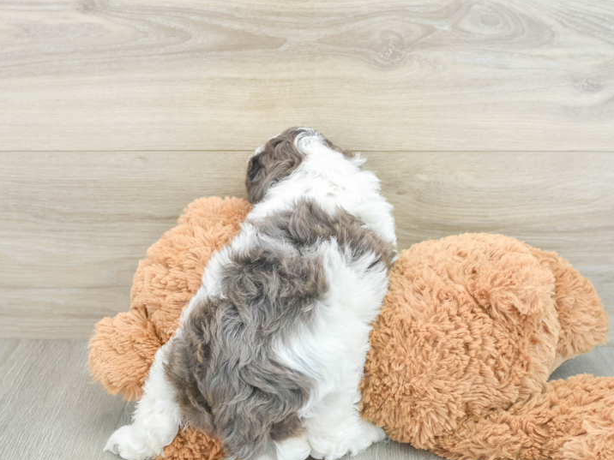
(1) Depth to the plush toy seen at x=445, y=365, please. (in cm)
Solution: 63.5
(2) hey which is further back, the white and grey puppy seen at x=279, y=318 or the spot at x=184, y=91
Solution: spot at x=184, y=91
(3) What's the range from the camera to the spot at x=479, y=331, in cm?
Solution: 63.7
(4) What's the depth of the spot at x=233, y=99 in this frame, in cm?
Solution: 75.4
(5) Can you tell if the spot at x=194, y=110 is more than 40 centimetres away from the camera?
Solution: Yes.
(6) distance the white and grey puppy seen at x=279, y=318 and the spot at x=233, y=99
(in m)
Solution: 0.265
